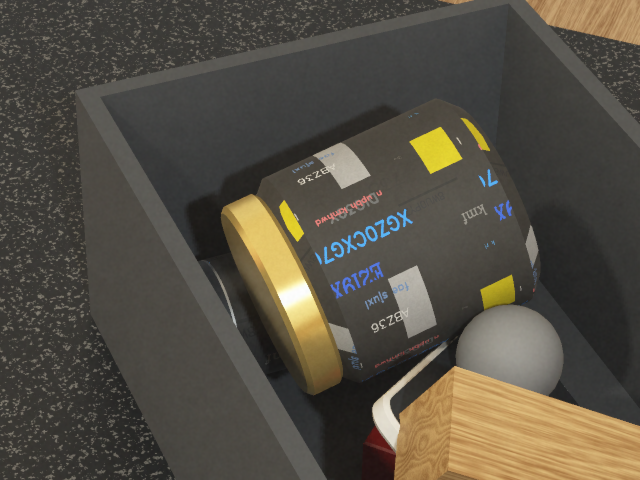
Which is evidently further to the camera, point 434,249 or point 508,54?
point 508,54

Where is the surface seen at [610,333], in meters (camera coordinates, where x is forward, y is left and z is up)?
(0.860, -0.123, -0.039)

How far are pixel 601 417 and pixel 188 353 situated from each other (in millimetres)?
156

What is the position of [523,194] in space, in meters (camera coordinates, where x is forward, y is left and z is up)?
(0.907, -0.091, 0.020)

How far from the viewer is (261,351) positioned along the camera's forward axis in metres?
0.831

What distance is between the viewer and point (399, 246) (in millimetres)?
737

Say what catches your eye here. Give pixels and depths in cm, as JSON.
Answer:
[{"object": "jar", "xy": [383, 245], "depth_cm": 73.6}]

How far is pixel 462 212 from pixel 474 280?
0.086ft

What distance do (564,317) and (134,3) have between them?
0.324 metres

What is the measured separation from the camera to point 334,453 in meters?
0.828

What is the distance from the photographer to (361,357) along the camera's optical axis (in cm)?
74.8

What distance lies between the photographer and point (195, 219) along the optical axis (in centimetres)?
87.6

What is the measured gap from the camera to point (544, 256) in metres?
0.903

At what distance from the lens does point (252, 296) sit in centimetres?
80.0

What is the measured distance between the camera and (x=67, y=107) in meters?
1.013

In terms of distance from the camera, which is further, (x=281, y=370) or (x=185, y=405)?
(x=281, y=370)

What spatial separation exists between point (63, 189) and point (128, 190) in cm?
19.3

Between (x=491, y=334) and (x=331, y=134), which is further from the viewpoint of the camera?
(x=331, y=134)
